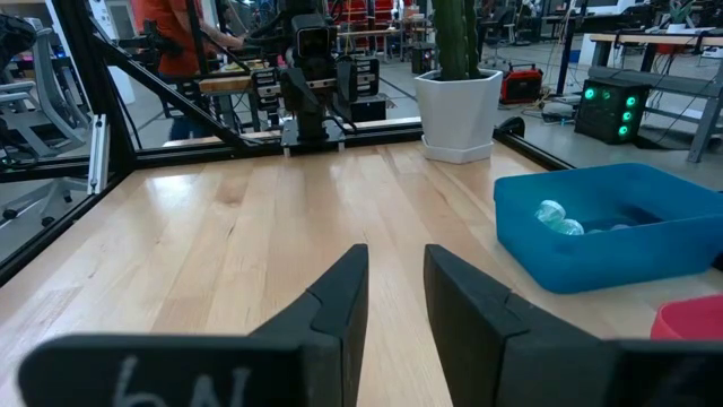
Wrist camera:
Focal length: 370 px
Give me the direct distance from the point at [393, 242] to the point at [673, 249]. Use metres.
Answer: approx 0.264m
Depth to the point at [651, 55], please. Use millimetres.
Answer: 2848mm from the camera.
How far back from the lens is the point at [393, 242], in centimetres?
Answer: It's about 42.5cm away.
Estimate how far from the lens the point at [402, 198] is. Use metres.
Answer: About 0.530m.
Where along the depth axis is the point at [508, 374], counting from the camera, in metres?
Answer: Close to 0.057m.
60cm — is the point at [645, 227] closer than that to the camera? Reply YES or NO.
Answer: YES
